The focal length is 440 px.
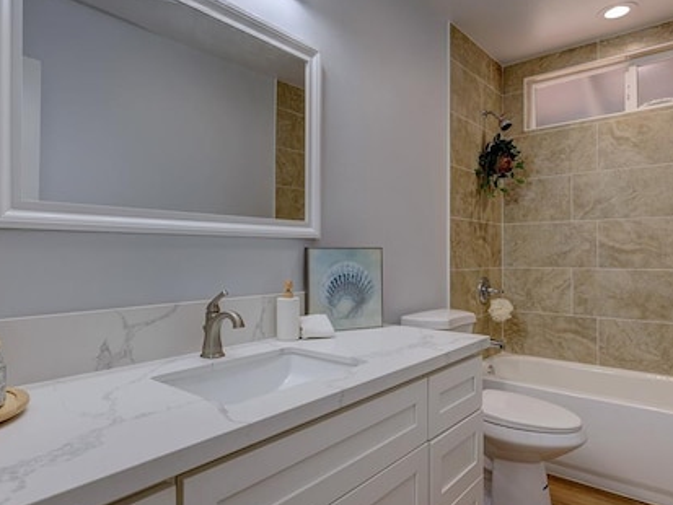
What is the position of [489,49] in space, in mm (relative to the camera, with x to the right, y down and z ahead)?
(1014, -1349, 2953)

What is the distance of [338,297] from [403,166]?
83 centimetres

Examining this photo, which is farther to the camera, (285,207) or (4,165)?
(285,207)

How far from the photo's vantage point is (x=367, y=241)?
196 centimetres

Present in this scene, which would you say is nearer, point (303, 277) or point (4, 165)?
point (4, 165)

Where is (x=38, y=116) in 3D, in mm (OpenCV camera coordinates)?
(-681, -311, 1001)

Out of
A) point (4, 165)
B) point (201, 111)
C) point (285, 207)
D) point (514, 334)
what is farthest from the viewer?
point (514, 334)

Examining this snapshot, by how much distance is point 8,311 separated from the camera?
0.95m

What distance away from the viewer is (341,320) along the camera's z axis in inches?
67.7

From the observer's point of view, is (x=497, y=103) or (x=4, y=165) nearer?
(x=4, y=165)

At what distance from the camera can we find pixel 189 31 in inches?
51.4

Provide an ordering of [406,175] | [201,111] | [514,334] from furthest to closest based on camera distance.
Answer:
1. [514,334]
2. [406,175]
3. [201,111]

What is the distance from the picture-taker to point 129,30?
1.17 m

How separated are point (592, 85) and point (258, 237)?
2592mm

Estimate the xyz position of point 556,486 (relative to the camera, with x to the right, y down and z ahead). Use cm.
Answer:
(112, 120, 230)

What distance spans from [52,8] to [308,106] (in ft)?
2.75

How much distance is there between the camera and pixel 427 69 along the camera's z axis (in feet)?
7.78

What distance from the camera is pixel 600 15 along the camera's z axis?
2.50 metres

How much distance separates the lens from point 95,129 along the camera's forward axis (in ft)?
3.62

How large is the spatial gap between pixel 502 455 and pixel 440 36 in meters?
2.18

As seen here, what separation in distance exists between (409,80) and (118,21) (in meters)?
1.45

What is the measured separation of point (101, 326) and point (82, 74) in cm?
62

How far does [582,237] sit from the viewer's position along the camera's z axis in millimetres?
2881
